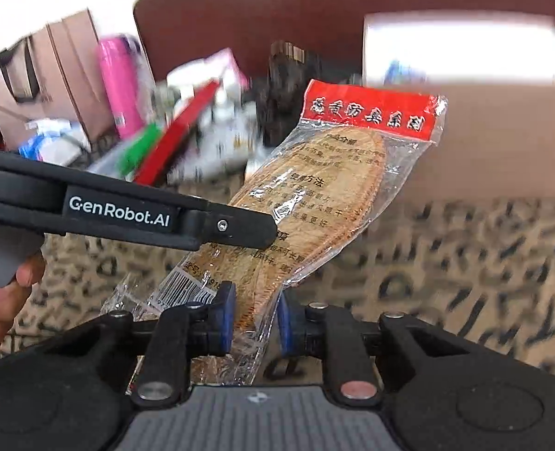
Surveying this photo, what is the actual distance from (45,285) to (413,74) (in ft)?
1.565

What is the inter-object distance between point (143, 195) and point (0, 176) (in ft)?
0.160

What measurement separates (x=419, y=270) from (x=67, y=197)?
0.720 ft

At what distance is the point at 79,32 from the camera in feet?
1.652

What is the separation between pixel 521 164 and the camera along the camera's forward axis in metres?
0.229

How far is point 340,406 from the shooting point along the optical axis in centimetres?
5.6

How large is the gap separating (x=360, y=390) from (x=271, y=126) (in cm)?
32.8

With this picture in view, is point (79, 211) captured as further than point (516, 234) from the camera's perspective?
No

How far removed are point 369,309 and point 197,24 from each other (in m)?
0.504

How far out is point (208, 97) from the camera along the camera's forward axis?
13.85 inches

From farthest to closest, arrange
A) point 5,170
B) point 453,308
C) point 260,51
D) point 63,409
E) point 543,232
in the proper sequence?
1. point 260,51
2. point 543,232
3. point 453,308
4. point 5,170
5. point 63,409

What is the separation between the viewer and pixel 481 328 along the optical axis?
18.2 centimetres

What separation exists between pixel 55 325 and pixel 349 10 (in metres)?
0.519

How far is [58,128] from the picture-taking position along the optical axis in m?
0.513

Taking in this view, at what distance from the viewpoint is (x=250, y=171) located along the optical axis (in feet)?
1.133

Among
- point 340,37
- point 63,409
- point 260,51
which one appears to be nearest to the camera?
point 63,409

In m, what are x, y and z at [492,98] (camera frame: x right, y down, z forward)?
(0.155, -0.088, 0.200)

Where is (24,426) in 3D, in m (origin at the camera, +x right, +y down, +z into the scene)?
(-0.041, 0.034, 0.038)

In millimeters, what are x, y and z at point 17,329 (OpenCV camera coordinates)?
(-243, 103, 249)

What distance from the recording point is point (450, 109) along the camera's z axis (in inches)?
8.53

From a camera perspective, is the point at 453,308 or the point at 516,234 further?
the point at 516,234

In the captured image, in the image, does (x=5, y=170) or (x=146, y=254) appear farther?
(x=146, y=254)

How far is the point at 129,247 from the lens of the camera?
319mm
